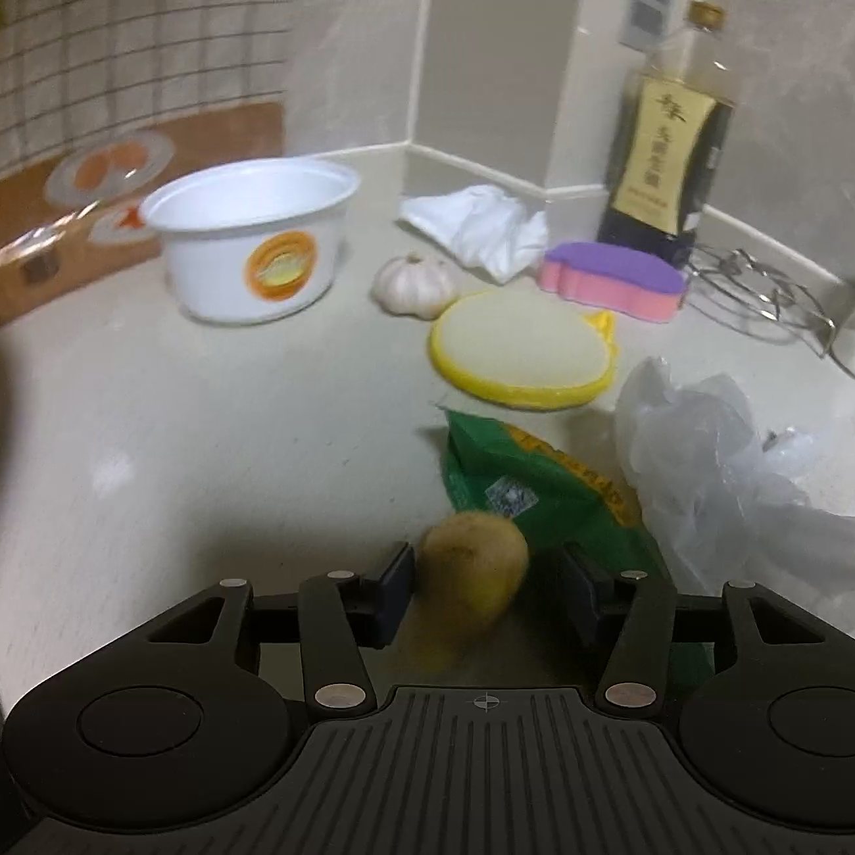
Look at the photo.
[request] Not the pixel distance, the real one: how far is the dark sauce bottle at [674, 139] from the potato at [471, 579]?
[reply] 39.4 centimeters
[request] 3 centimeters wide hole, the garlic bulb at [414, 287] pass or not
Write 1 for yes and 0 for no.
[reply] 0
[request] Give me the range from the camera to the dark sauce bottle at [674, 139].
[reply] 34.3 centimeters
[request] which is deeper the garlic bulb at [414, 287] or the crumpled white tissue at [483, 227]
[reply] the crumpled white tissue
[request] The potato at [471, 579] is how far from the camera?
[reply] 13.7 centimeters
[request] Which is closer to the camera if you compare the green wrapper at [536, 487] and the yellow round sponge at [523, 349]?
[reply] the green wrapper
